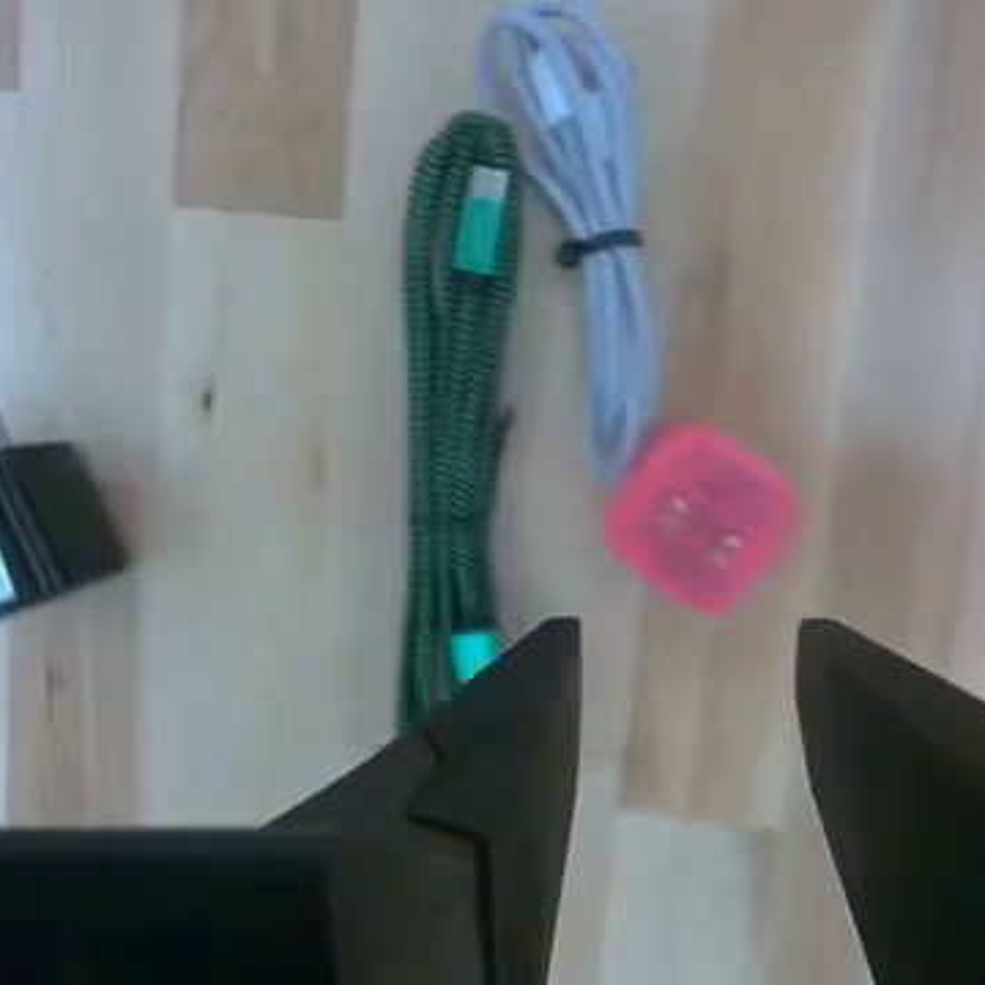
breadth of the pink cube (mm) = 36
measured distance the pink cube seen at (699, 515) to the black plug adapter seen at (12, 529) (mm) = 164
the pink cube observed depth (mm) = 189
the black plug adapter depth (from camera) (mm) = 213
